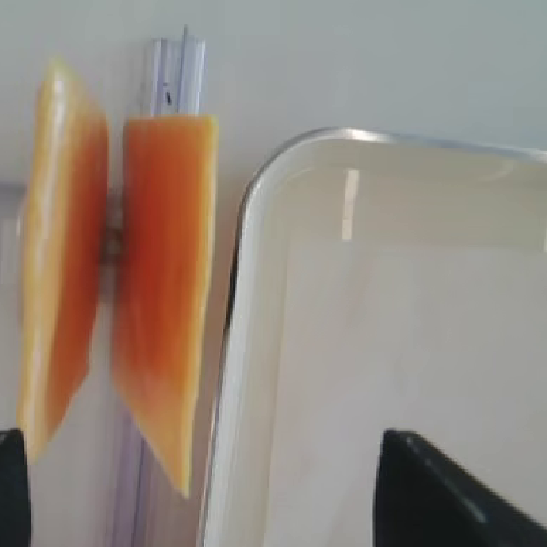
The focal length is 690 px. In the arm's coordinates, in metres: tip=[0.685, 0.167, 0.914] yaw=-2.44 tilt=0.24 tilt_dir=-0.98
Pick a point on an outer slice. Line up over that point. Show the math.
Outer slice: at (170, 151)
Where the gripper would land: (197, 402)
Gap right in the picture ≈ -0.005 m
Gap up in the picture ≈ 0.057 m
Picture right, in the arm's axes = (cos(yaw), sin(yaw)) = (cos(-2.44), sin(-2.44)) = (-0.764, -0.645)
Picture up, in the arm's axes = (-sin(yaw), cos(yaw)) = (0.645, -0.764)
Move = gap right × picture right + gap up × picture up = -0.005 × (-0.764, -0.645) + 0.057 × (0.645, -0.764) = (0.041, -0.040) m
Goal = tip + move = (0.685, 0.167) + (0.041, -0.040) = (0.726, 0.127) m
Length of the move = √(0.041² + (-0.040)²) = 0.057 m
Lined up to begin with (within 0.02 m)? 0.057 ≥ 0.02, so no
